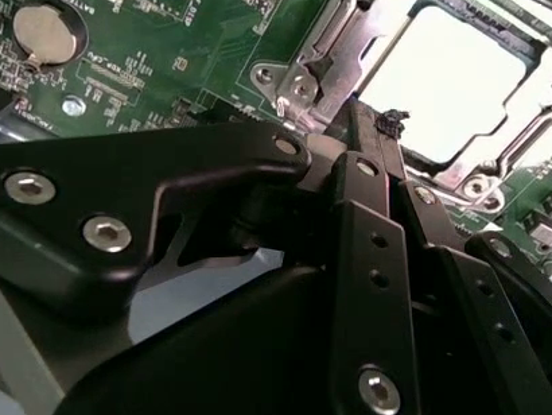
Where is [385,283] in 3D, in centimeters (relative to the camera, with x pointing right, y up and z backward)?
(1.7, -1.2, -8.3)

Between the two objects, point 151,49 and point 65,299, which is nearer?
point 65,299

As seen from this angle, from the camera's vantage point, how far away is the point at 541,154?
0.174 meters

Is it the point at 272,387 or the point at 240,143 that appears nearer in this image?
the point at 272,387

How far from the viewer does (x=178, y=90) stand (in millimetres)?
181

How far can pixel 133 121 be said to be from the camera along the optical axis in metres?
0.192

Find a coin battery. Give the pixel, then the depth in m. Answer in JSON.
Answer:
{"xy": [47, 33], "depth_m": 0.169}

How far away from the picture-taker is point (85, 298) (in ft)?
0.229

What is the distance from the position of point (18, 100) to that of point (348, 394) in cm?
17.4

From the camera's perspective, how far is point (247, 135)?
107 mm

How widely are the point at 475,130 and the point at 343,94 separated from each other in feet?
0.145

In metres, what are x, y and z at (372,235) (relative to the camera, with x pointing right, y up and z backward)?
(0.017, -0.005, -0.092)

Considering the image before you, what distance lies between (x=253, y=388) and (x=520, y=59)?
0.129 m

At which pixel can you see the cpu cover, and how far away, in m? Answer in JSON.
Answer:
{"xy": [352, 24], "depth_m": 0.151}

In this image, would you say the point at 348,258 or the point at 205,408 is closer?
the point at 205,408

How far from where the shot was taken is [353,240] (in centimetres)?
8.9

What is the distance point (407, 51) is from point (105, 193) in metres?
0.106

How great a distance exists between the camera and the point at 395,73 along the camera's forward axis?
0.157 meters

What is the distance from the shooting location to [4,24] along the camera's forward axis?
176 millimetres
